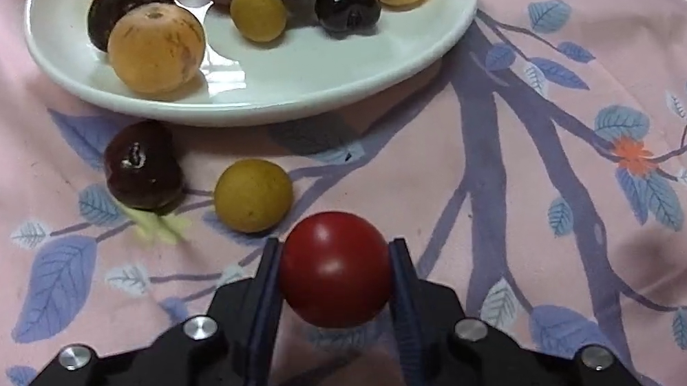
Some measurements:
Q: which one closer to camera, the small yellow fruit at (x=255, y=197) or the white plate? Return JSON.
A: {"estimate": "small yellow fruit"}
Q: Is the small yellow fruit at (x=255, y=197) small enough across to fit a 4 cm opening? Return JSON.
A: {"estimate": true}
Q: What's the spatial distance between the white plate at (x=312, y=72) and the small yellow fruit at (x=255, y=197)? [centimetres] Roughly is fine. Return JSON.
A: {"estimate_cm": 7}
